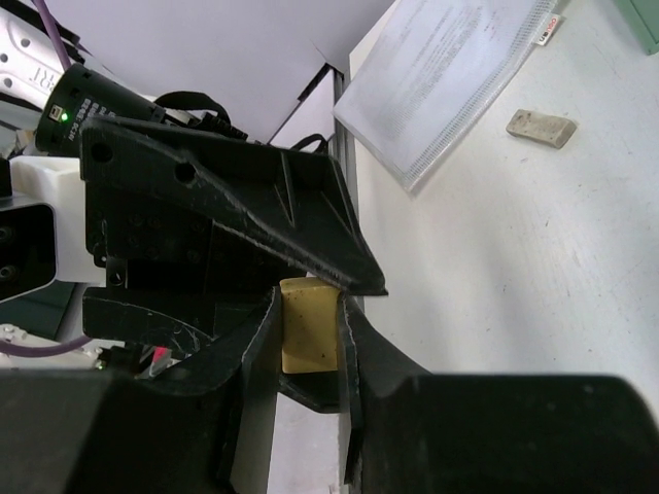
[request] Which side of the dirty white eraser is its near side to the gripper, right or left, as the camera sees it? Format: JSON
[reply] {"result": "left"}
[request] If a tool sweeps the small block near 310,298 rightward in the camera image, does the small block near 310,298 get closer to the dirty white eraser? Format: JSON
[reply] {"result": "yes"}
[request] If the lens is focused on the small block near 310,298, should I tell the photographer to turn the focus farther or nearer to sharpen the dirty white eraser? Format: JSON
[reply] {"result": "farther"}
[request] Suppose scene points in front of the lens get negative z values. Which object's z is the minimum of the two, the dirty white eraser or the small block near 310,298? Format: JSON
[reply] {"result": "the dirty white eraser"}
